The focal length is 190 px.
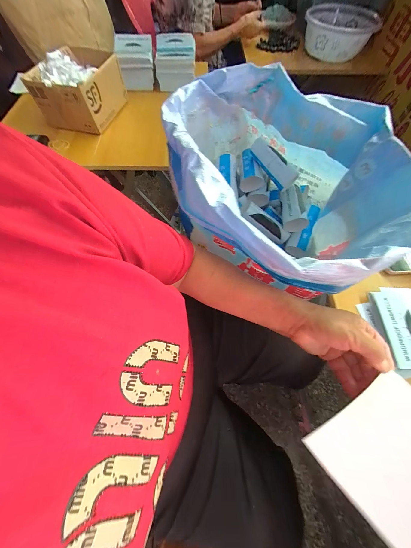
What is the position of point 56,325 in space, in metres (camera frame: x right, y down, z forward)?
(-0.089, 0.031, 0.114)

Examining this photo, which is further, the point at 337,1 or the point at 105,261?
the point at 337,1

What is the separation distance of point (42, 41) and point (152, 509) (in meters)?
1.198

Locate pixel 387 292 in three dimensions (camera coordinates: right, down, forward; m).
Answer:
(0.314, 0.031, 0.331)

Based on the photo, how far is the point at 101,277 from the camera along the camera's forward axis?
0.133 metres

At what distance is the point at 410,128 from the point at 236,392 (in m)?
1.274

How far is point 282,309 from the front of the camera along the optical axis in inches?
9.39

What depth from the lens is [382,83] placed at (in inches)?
35.82

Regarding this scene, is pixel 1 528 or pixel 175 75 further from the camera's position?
pixel 175 75

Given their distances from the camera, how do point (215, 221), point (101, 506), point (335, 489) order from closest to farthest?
point (101, 506), point (215, 221), point (335, 489)

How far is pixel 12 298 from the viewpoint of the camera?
0.341 ft

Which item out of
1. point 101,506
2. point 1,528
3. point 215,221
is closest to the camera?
point 1,528

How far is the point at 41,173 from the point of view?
115 millimetres

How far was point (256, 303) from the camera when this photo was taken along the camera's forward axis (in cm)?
25.2

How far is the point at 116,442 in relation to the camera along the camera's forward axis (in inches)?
5.47

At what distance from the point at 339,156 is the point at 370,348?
360 millimetres

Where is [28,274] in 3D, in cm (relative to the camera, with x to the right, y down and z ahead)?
(-10.1, 0.0, 10.9)

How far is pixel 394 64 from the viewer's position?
81.8cm

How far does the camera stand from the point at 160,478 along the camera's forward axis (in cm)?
15.8

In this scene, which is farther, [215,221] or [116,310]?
[215,221]

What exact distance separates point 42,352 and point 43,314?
0.022 metres

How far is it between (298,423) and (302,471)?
0.447ft
